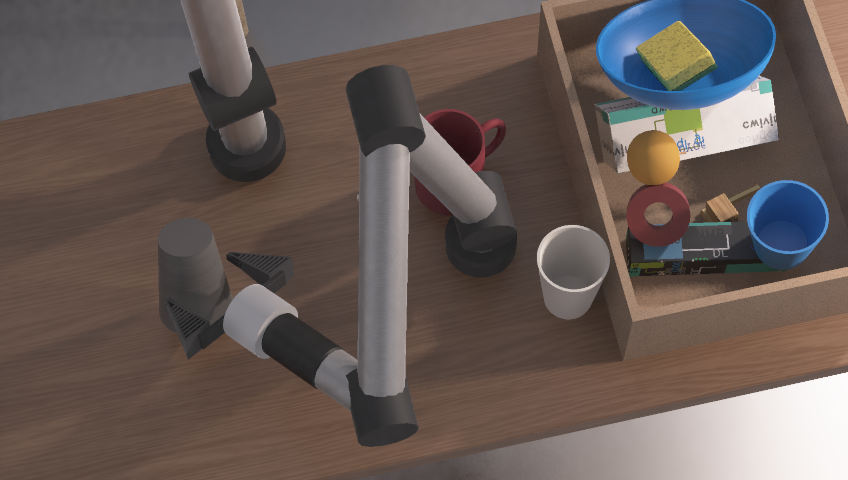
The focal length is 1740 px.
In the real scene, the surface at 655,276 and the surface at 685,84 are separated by 0.2 metres, point to point.
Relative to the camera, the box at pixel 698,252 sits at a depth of 1.9 metres.
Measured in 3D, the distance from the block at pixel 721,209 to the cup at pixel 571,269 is 0.2 metres.
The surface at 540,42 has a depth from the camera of 2.0 metres.
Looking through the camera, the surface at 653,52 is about 1.9 metres away.
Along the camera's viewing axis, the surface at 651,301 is 2.0 metres out.
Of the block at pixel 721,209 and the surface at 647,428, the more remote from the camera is the surface at 647,428.
